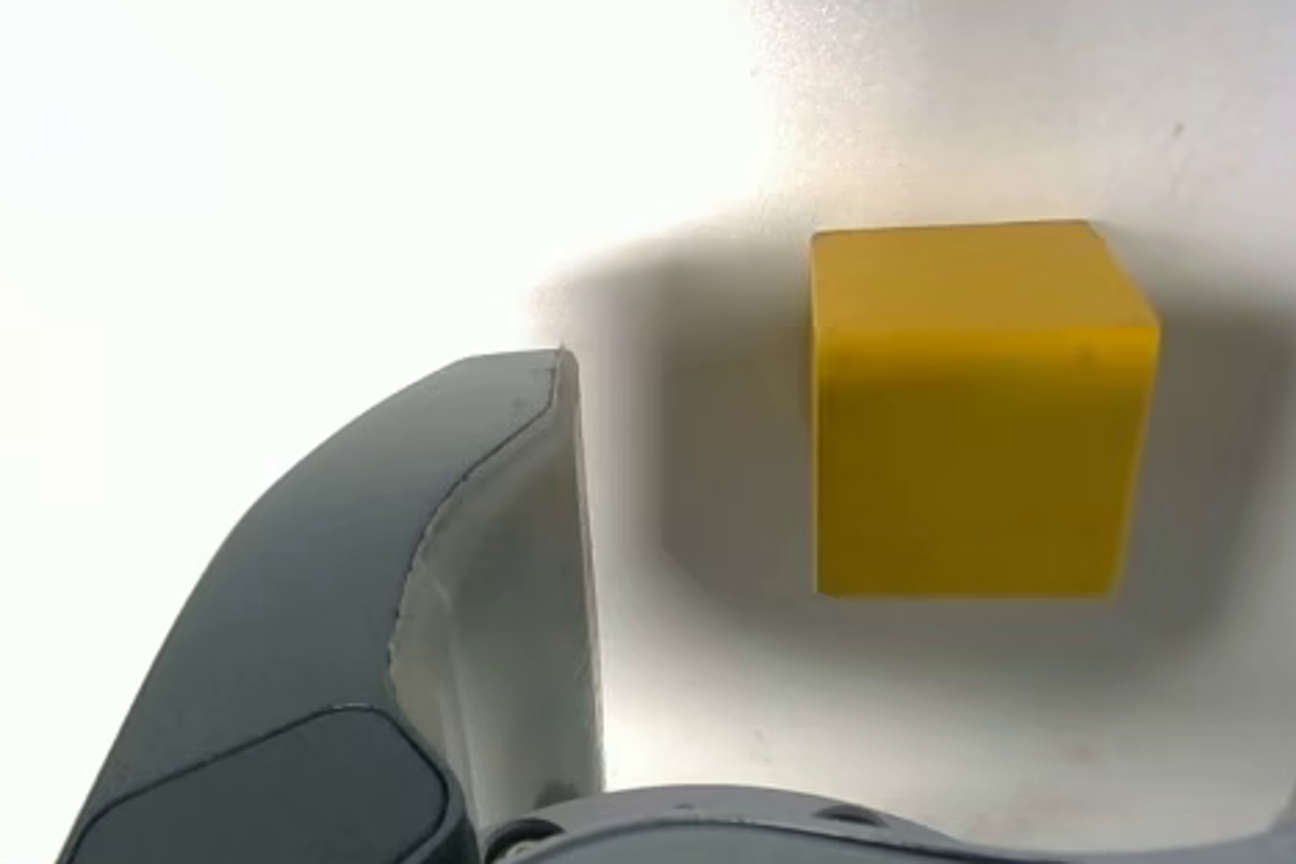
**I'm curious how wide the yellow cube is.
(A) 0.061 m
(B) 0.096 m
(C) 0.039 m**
(C)

